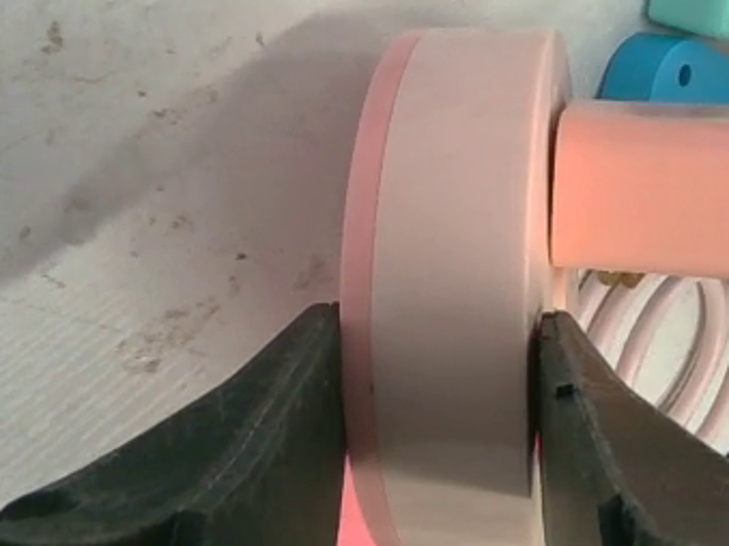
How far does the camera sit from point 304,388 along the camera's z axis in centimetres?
11.2

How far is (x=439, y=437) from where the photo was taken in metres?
0.14

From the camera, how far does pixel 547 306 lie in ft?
0.48

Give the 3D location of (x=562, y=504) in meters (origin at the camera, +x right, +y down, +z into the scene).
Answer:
(0.021, 0.025, 0.099)

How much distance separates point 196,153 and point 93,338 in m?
0.04

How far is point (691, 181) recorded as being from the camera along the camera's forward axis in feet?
0.46

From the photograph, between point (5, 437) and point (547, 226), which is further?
point (5, 437)

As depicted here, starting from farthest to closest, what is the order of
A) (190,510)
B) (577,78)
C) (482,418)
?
(577,78)
(482,418)
(190,510)

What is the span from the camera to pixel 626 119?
0.14m

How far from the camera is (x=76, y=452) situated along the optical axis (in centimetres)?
19.2

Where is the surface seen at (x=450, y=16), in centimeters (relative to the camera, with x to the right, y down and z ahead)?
(1.9, -5.7, 20.4)

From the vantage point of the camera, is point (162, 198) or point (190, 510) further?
point (162, 198)

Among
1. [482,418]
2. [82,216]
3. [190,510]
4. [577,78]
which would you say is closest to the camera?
[190,510]

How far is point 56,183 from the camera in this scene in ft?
0.55

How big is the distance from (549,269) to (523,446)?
2.9 cm

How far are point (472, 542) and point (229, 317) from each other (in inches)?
2.99

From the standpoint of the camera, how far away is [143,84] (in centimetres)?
16.9

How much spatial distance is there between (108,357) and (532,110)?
98mm

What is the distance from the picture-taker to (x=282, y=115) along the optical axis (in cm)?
18.9

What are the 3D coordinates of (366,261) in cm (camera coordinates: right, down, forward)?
(0.1, -0.2, 13.7)

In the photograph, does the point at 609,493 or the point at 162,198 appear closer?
the point at 609,493
